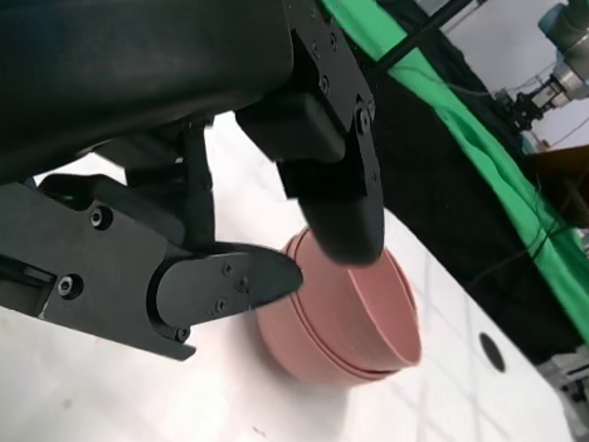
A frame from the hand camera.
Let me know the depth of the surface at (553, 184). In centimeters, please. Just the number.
116.8
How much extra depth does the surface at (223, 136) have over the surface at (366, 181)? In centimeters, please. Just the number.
33.6
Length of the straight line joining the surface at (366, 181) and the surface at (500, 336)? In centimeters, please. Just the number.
69.8
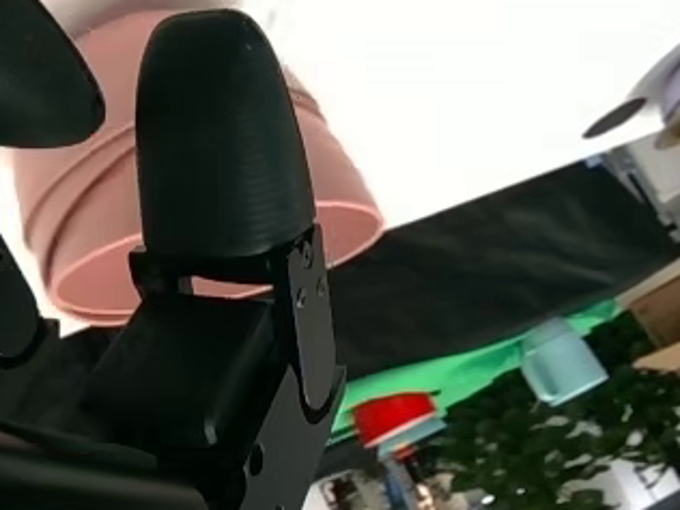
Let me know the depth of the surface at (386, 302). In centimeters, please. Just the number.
101.6
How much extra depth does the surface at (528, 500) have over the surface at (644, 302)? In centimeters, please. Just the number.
195.3
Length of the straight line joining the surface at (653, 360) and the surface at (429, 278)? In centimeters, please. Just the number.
132.8
